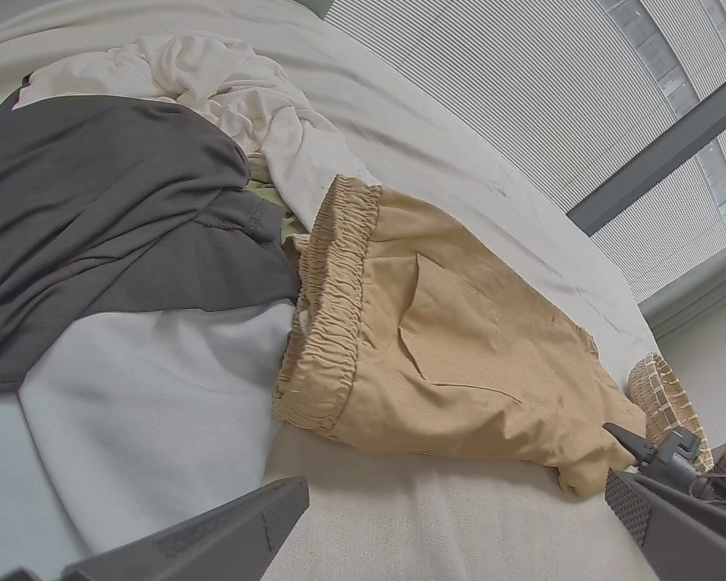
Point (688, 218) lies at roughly 38.5 in from the camera.
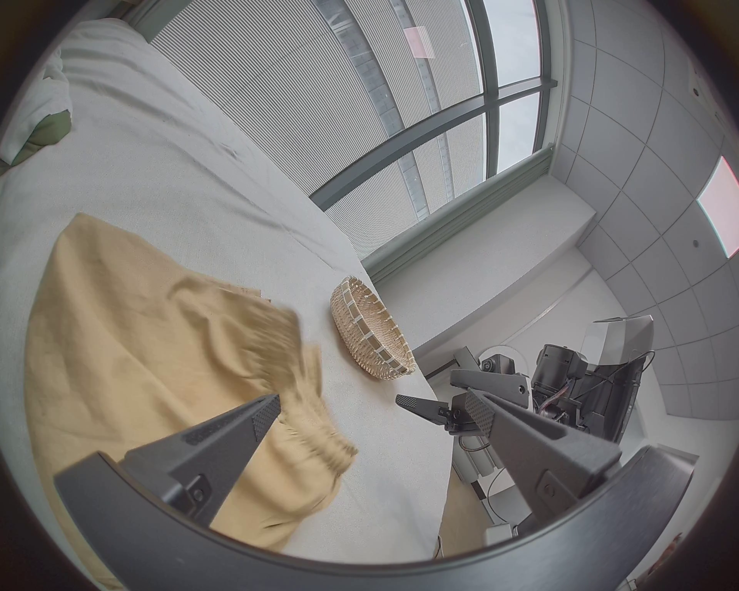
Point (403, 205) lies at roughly 59.4 in from the camera.
